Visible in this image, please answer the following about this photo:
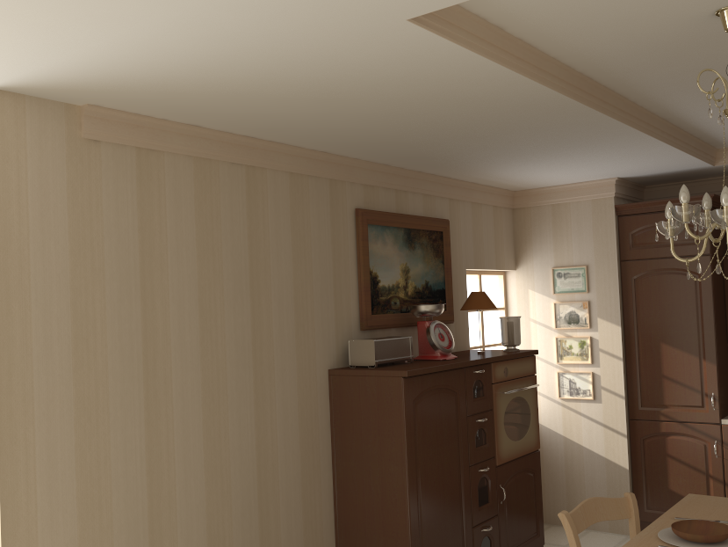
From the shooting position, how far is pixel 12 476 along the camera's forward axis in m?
2.73

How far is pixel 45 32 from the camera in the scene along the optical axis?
2.26 m

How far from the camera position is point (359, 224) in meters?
4.37

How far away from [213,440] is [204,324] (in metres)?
0.52

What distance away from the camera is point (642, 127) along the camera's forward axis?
3.97m

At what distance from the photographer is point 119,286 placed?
10.3 ft

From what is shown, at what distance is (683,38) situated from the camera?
2.87 meters

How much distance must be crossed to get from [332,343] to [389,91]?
5.20 feet

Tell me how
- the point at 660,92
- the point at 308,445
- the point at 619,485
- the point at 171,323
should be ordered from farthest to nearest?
the point at 619,485 → the point at 308,445 → the point at 660,92 → the point at 171,323

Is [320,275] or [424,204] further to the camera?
[424,204]

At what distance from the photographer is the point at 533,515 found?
4886 mm

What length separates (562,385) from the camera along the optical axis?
18.8 ft

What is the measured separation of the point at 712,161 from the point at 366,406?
290 centimetres

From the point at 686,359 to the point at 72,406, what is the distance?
401 centimetres

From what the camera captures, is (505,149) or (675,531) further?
(505,149)

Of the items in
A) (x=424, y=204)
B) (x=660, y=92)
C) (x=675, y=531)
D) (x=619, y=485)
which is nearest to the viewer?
(x=675, y=531)

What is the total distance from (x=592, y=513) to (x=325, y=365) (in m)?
1.56

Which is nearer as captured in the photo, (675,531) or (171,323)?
(675,531)

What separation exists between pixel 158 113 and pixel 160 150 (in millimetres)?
181

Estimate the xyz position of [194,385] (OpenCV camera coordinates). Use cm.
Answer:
(-74, 49, 340)

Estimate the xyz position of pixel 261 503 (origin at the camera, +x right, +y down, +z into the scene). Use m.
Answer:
(-0.49, 1.09, 3.68)

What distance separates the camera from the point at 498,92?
10.2 feet

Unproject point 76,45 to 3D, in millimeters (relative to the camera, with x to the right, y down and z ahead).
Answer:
(-873, -693, 2372)
